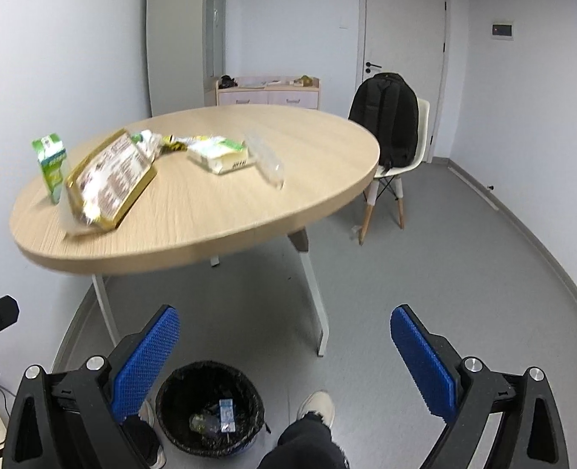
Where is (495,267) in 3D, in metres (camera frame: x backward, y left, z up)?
(-1.226, -1.264, -0.196)

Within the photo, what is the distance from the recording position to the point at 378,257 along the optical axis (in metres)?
1.311

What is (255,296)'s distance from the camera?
1.099m

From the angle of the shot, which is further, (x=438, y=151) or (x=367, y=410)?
(x=438, y=151)

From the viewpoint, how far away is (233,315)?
3.312ft

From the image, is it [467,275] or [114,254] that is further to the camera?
[467,275]

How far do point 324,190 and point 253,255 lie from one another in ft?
3.474

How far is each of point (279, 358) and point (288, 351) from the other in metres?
0.042

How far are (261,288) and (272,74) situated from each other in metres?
1.917

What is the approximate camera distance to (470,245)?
4.559ft

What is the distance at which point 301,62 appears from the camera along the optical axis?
6.555 feet

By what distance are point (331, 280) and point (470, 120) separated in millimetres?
2404

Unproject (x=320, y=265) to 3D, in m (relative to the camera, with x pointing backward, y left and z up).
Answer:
(-1.259, -0.153, -0.149)

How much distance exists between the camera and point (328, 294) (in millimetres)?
1111

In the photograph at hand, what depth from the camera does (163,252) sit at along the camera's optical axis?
211mm

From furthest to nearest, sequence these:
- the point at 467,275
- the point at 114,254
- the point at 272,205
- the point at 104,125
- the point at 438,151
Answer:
the point at 438,151
the point at 467,275
the point at 104,125
the point at 272,205
the point at 114,254

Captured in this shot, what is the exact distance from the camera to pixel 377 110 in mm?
1059

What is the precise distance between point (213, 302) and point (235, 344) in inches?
9.11

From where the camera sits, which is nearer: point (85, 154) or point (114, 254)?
point (114, 254)

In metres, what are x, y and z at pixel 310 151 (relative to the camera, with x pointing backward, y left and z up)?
(-0.408, -0.035, 0.134)

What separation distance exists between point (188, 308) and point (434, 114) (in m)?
2.841

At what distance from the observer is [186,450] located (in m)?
0.393

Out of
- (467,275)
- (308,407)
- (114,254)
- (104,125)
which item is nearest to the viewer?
(114,254)
